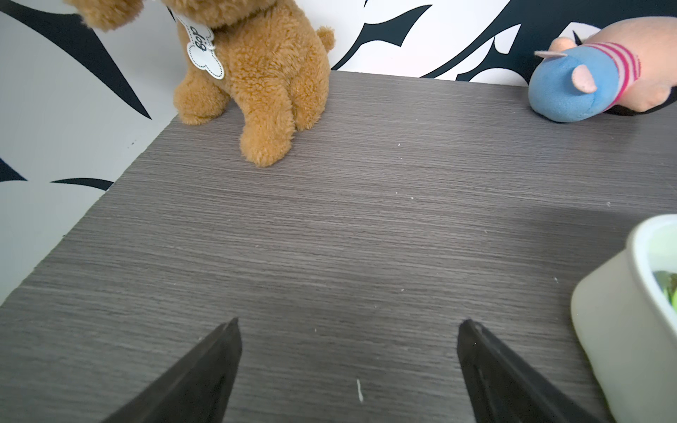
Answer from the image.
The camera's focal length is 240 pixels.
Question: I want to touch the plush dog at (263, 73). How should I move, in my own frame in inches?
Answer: left: 2.9 inches, up: 3.5 inches and forward: 7.0 inches

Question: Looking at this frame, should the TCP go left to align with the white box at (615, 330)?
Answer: no

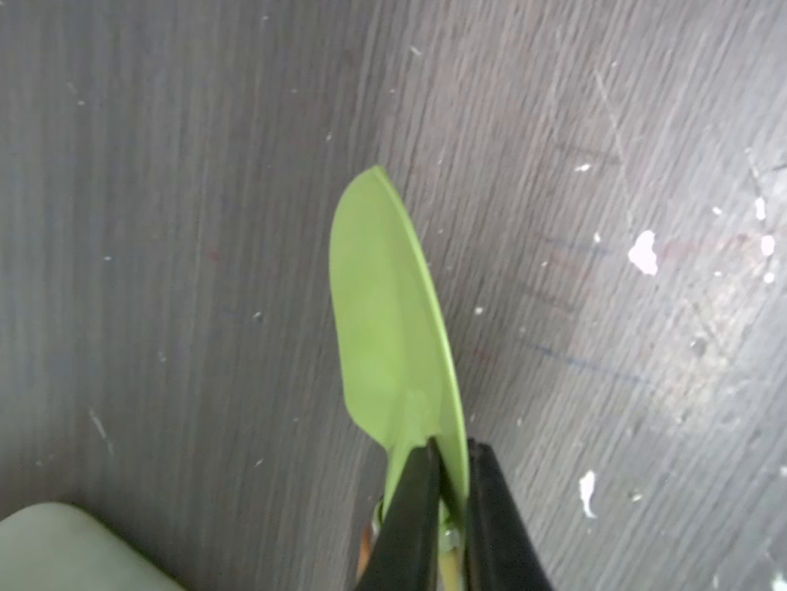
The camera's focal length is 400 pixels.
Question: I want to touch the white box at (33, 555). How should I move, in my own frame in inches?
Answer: left: 7.2 inches, down: 4.3 inches and forward: 1.5 inches

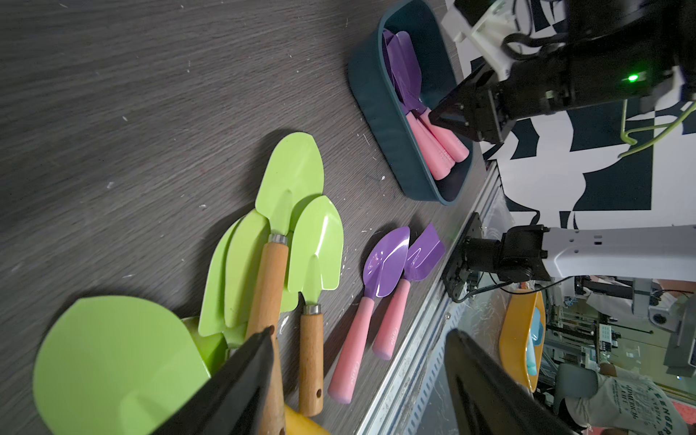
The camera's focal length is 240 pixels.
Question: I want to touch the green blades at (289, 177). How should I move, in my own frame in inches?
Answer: left: 2.4 inches, up: 0.3 inches and forward: 6.4 inches

